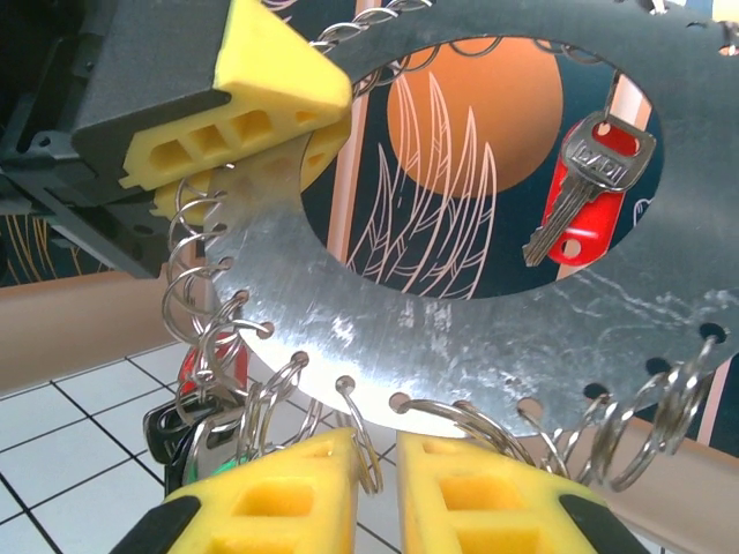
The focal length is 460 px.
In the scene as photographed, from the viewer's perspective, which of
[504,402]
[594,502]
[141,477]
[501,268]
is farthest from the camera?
[501,268]

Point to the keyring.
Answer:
(462,335)

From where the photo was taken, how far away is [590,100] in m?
0.483

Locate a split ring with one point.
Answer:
[360,444]

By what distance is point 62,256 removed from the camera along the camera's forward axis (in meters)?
0.652

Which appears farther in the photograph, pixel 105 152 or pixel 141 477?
pixel 141 477

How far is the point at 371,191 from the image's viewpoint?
66.7 cm

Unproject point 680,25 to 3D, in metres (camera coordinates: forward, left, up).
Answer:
(0.112, -0.077, 0.063)

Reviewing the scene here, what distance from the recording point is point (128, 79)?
0.107 metres

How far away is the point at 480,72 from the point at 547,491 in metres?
0.569

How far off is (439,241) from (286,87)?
517 millimetres

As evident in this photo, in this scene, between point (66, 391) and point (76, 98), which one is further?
point (66, 391)

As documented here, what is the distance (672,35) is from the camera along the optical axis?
11.1 centimetres

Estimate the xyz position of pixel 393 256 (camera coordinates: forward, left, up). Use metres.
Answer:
(0.665, -0.035, 0.036)

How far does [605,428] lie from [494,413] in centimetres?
1.9

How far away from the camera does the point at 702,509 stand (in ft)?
1.603

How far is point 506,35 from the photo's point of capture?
0.425 feet

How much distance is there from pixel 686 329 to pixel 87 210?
146 millimetres

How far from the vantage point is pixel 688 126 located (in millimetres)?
99
